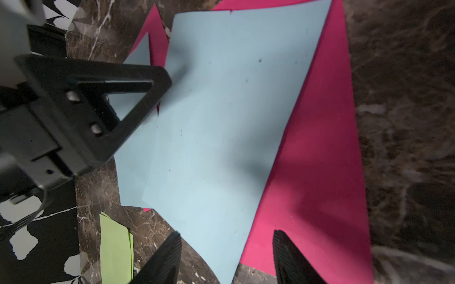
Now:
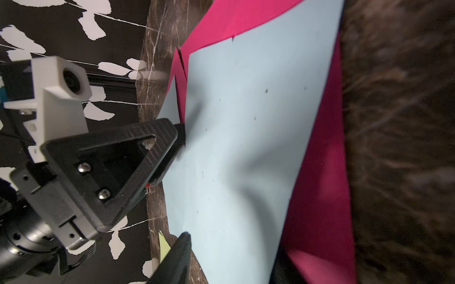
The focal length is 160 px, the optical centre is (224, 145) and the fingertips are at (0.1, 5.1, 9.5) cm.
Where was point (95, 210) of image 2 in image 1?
[87, 142]
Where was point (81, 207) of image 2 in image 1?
[70, 137]
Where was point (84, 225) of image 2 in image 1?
[72, 159]
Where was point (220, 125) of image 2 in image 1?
[207, 86]
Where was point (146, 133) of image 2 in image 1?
[144, 78]
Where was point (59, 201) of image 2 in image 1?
[35, 130]
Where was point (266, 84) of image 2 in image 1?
[259, 56]
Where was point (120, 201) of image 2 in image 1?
[115, 138]
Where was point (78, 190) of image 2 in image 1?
[68, 118]
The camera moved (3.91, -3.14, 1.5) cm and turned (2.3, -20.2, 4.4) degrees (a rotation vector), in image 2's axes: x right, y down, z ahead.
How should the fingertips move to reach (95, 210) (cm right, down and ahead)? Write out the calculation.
Match in image 1: (87, 142)
Lens distortion: small
With the camera's turn undone = (87, 142) rotated by (-2.3, 20.2, -4.4) degrees = (165, 155)
Shift in x = 165 − 95 = 70 px
Pixels from centre = 165 − 224 = -59 px
Depth = (focal length × move right − pixels from centre × move ahead) / shift = (160 × 3.91 − (-59) × 1.5) / 70 = (625.6 − (-88.5)) / 70 = 714.1 / 70 = 10.2 cm
Right of the camera ≈ -8.3 cm
Down from the camera ≈ 3.8 cm
Offset = (right, down, depth) − fingertips = (-8.3, 3.8, 10.2) − (0.1, 5.1, 9.5) = (-8.4, -1.3, 0.7) cm
Between the fingers? no
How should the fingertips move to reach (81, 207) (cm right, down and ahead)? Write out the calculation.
Match in image 1: (70, 137)
Lens distortion: small
With the camera's turn undone = (70, 137) rotated by (-2.3, 20.2, -4.4) degrees = (154, 152)
Shift in x = 154 − 81 = 73 px
Pixels from centre = 154 − 224 = -70 px
Depth = (focal length × move right − pixels from centre × move ahead) / shift = (160 × 3.91 − (-70) × 1.5) / 73 = (625.6 − (-105)) / 73 = 730.6 / 73 = 10.0 cm
Right of the camera ≈ -9.0 cm
Down from the camera ≈ 3.6 cm
Offset = (right, down, depth) − fingertips = (-9.0, 3.6, 10.0) − (0.1, 5.1, 9.5) = (-9.1, -1.5, 0.5) cm
Between the fingers? no
